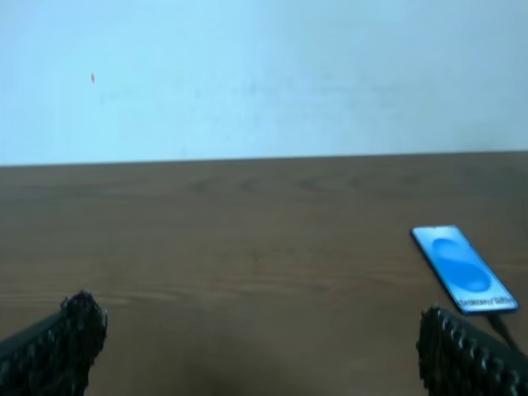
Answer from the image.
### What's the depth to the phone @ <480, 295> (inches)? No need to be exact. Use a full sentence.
Looking through the camera, the phone @ <480, 295> is about 17 in away.

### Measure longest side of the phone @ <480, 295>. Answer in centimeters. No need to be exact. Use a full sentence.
The maximum extent of the phone @ <480, 295> is roughly 15 cm.

